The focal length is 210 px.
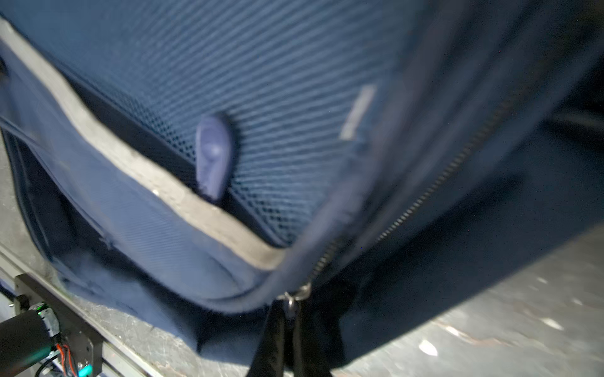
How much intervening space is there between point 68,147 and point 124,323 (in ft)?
0.761

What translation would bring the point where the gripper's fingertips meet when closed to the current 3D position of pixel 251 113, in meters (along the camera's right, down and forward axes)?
(-0.009, -0.068, -0.040)

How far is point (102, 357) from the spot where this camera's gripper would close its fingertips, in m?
0.324

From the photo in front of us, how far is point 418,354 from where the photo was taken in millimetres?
123

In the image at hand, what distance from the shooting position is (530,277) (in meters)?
0.100

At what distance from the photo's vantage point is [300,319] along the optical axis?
0.252 ft

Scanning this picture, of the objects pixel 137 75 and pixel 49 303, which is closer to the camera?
pixel 137 75

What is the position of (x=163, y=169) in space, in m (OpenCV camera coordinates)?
(-0.041, -0.006, 0.069)

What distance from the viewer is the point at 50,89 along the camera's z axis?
2.98 inches

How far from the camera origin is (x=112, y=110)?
0.256 feet

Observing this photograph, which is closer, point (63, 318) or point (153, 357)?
point (153, 357)

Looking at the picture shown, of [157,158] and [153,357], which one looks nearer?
[157,158]

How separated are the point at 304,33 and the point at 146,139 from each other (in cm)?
6.2

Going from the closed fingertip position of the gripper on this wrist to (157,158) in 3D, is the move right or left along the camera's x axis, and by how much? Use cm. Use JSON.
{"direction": "left", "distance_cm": 4.4}

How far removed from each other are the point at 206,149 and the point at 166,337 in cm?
23.5

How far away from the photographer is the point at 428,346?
0.396 feet

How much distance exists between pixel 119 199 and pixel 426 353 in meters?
0.179

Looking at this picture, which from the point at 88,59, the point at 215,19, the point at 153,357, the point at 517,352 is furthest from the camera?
the point at 153,357

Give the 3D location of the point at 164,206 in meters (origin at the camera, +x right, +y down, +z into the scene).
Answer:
(-0.044, 0.006, 0.074)

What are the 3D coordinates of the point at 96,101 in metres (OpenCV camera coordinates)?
(-0.072, -0.030, 0.079)

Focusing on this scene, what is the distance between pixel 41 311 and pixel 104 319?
100mm

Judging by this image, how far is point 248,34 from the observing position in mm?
50

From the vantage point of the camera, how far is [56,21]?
2.84 inches

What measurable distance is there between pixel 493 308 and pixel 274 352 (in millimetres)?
117

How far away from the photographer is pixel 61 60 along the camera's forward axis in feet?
0.243

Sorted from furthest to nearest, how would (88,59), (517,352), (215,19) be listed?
1. (517,352)
2. (88,59)
3. (215,19)

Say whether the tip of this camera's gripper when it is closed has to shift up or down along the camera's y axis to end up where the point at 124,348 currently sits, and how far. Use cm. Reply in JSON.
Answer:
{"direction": "down", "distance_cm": 12.3}
